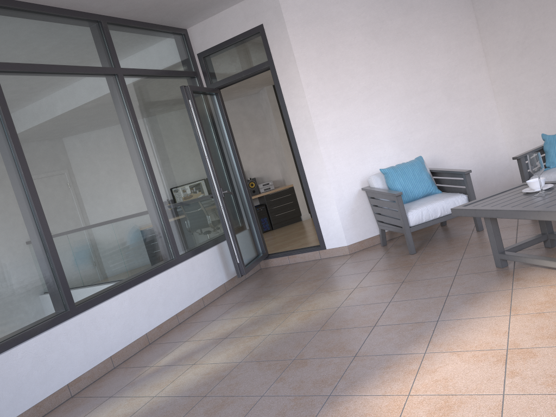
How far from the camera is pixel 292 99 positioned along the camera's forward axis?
5092mm

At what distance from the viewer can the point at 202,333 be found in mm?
3943

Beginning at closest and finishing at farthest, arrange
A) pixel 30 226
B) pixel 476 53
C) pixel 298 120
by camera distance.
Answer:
1. pixel 30 226
2. pixel 298 120
3. pixel 476 53

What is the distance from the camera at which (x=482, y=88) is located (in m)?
5.62

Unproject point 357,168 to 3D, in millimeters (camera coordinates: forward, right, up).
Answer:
(5193, 858, 436)

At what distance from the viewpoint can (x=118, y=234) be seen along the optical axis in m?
4.09

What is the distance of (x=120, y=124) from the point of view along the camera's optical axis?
4.36 m

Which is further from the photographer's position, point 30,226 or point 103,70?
point 103,70

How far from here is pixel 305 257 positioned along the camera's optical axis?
544 centimetres

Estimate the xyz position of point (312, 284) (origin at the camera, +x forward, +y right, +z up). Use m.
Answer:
(4.44, 0.32, -0.70)

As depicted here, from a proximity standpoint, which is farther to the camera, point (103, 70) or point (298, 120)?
point (298, 120)

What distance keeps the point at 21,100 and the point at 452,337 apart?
11.0 ft

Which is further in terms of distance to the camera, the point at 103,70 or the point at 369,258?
the point at 369,258

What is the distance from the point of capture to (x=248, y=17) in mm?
5112

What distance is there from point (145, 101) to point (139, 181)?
836 millimetres

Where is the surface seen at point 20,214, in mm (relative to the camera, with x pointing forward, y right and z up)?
(3382, -1806, -44)

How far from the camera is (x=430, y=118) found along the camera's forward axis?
5.44 meters

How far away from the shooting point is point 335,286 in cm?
416

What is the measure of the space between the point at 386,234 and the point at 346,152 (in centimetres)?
101

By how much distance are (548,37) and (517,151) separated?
131 centimetres

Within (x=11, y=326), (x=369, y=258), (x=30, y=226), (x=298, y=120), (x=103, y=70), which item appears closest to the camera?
(x=11, y=326)

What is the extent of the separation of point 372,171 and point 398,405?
134 inches

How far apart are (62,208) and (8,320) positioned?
0.90 m
